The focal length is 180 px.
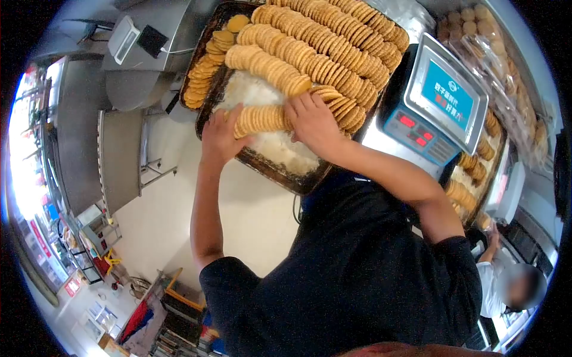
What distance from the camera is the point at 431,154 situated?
0.507m

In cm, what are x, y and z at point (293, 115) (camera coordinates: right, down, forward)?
(1.2, -13.2, 39.4)

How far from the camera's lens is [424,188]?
285 millimetres

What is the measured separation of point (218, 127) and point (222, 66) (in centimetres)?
19.2

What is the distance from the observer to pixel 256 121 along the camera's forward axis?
1.471 ft

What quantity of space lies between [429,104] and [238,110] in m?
0.549

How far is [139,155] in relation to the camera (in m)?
1.024

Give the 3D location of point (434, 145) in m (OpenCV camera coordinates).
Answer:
(0.501, -0.104, 0.477)

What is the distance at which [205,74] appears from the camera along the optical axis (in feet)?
1.503

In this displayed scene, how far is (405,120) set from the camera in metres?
0.465

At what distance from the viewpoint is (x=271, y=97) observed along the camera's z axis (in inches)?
19.23

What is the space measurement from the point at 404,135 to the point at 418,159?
0.136 m

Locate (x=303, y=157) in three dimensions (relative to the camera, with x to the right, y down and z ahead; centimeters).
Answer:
(4.4, -5.0, 52.7)

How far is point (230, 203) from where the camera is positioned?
1543mm

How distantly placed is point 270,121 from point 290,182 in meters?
0.196

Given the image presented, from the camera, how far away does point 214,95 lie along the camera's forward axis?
1.565 ft
